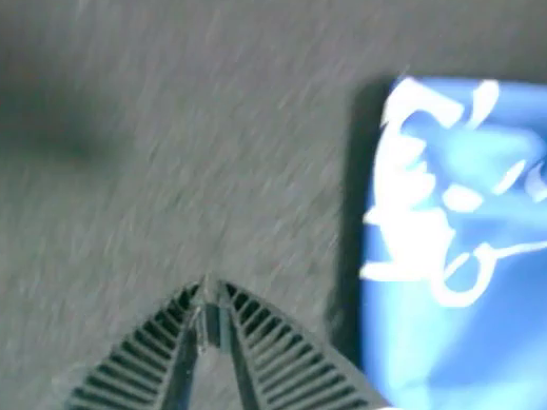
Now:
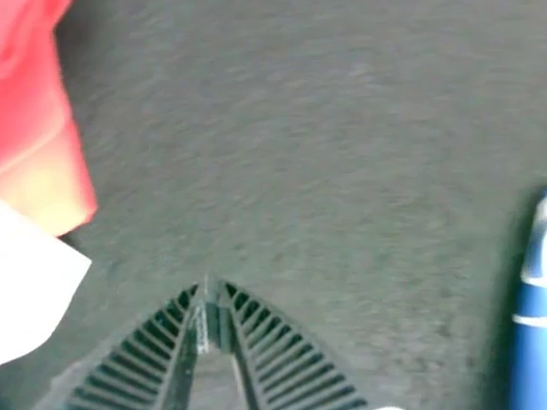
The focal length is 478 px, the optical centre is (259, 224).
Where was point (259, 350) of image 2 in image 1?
on the gripper
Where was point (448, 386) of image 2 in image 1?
out of view
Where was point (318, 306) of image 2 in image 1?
hidden
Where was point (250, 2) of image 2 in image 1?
out of view
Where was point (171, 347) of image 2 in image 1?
on the gripper
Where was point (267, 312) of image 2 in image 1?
on the gripper
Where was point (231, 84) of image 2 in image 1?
out of view
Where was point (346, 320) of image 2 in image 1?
hidden
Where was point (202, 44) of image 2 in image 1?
out of view
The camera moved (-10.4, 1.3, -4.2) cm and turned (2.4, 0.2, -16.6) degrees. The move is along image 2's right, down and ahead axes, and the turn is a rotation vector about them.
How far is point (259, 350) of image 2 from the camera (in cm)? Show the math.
Same point in image 1: it moves with the camera, so can't triangulate
Depth by eye ≈ 10.1 cm
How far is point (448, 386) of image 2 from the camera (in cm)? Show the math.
Same point in image 1: out of view, so can't triangulate
Depth by eye ≈ 23.0 cm
